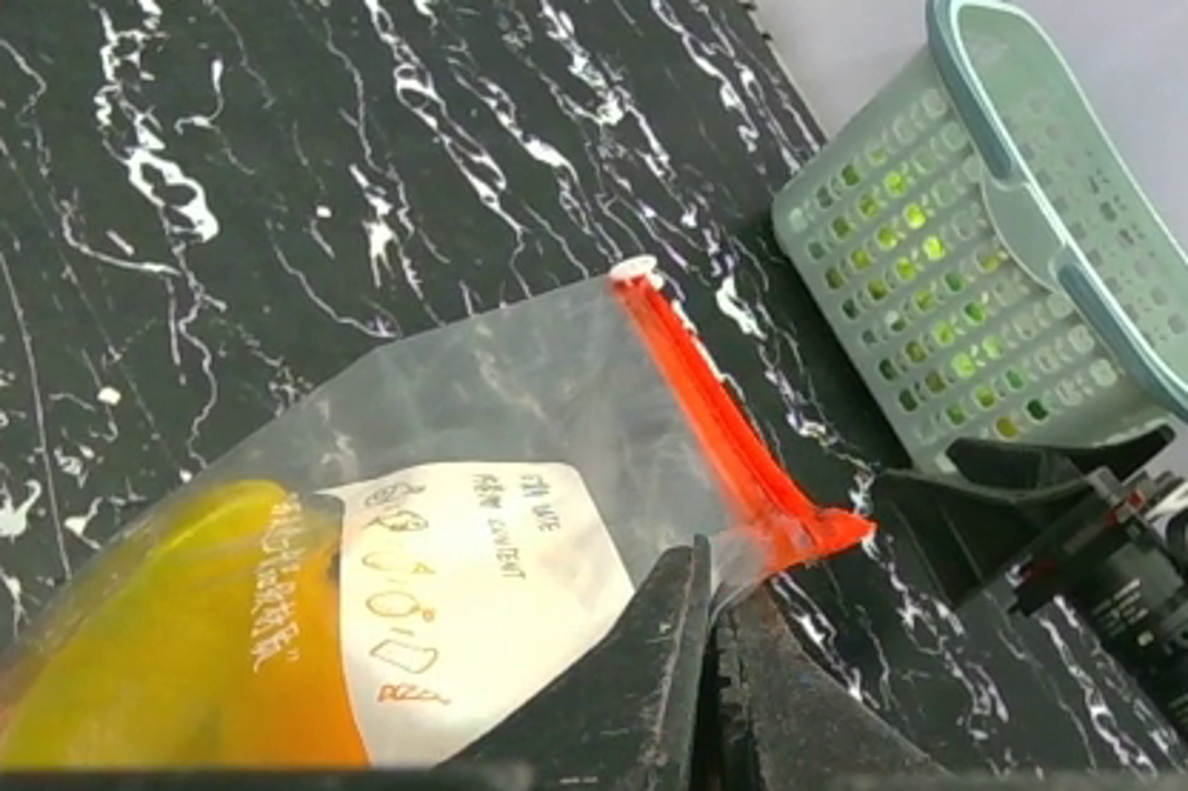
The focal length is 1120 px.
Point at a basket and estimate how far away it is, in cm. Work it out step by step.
Pixel: (1006, 289)
Opposite edges: (880, 95), (1107, 441)
Apparent size = √((1107 - 880)² + (441 - 95)²) = 414 px
True size ≈ 23.0 cm
Distance = focal length × true size / apparent size = 1120 × 23.0 / 414 = 62.2 cm
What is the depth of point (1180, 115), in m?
0.783
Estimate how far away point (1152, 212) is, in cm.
72.4
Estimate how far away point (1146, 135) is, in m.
0.798
